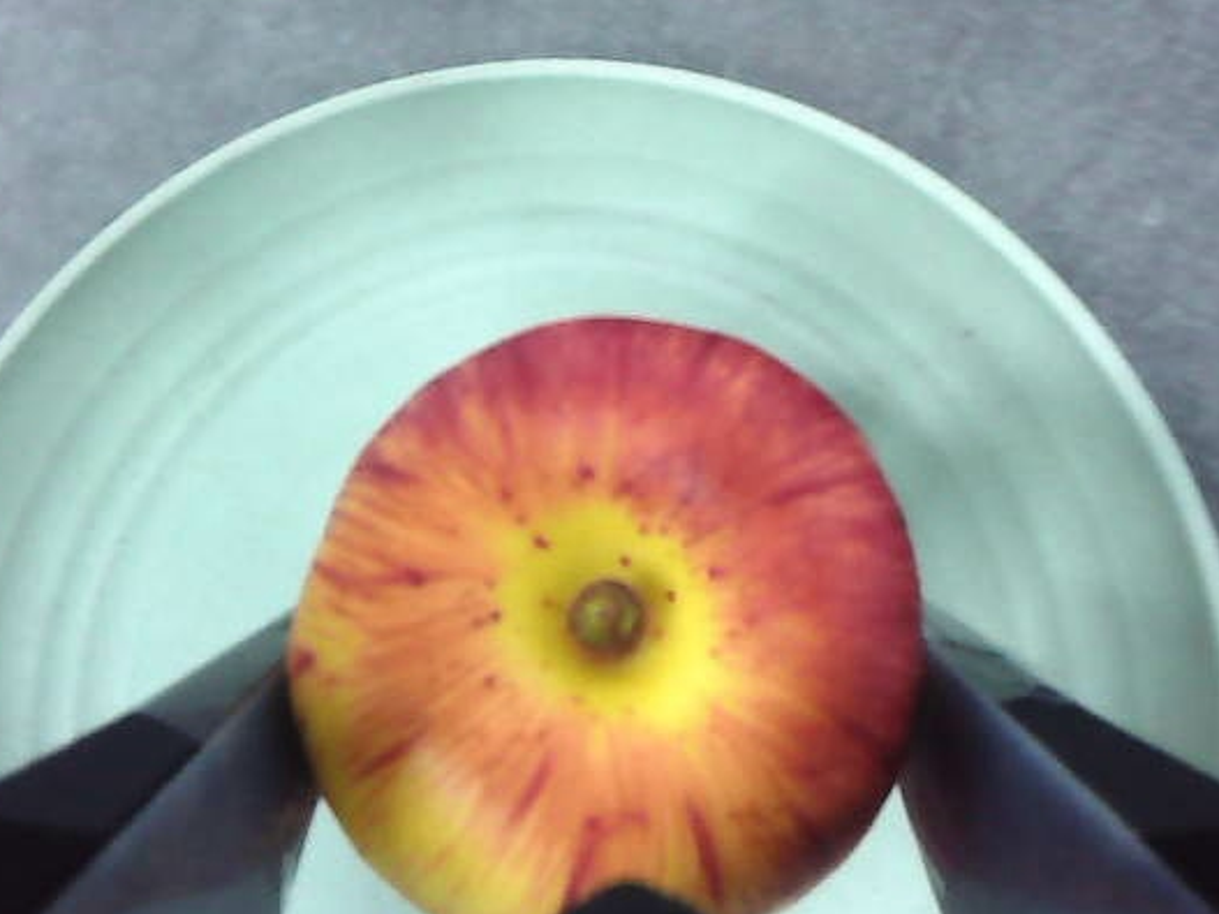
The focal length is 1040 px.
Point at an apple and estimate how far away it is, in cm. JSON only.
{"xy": [607, 644], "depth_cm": 9.4}
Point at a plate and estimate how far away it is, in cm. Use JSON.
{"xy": [119, 505], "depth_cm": 19.0}
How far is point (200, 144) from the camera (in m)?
0.209
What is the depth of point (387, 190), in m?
0.189
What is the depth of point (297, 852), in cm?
11.6
